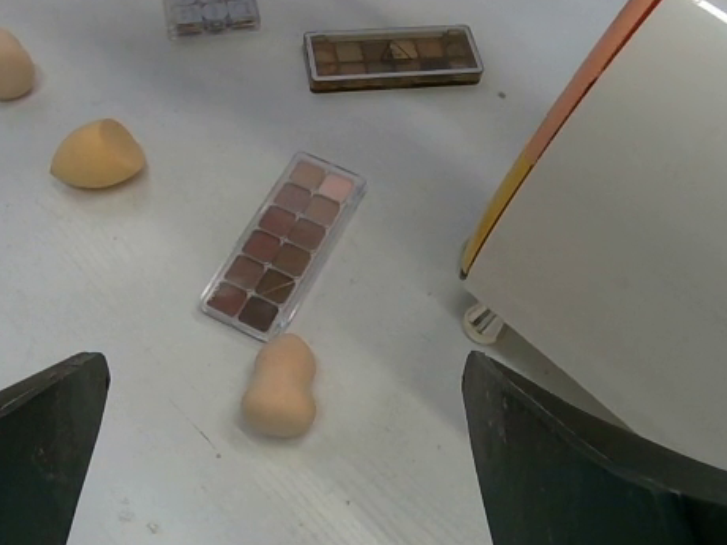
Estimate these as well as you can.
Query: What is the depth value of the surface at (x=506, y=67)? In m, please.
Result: About 0.490 m
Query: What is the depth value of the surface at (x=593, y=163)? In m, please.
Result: About 0.212 m
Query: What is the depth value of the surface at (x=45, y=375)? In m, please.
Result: About 0.120 m
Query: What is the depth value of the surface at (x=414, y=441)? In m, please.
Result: About 0.338 m
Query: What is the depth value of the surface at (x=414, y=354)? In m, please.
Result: About 0.364 m
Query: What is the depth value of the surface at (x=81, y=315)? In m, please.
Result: About 0.349 m
